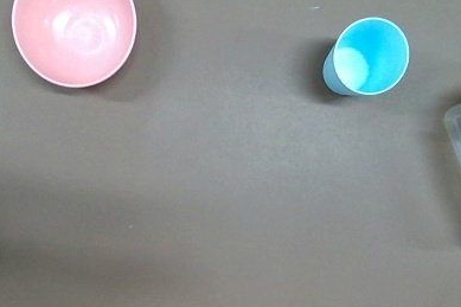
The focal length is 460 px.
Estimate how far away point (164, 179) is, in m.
0.568
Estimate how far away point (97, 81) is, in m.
0.514
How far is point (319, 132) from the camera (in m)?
0.557
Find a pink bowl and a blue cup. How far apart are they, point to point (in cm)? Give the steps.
Pink bowl: pixel (74, 12), depth ≈ 52.9 cm
Blue cup: pixel (369, 59), depth ≈ 53.4 cm
Gap in the image plane ≈ 34.8 cm
Depth gap = 53.4 − 52.9 = 0.5 cm
Total distance = √(gap in the image plane² + depth gap²) = √(34.8² + 0.5²) = 34.8 cm
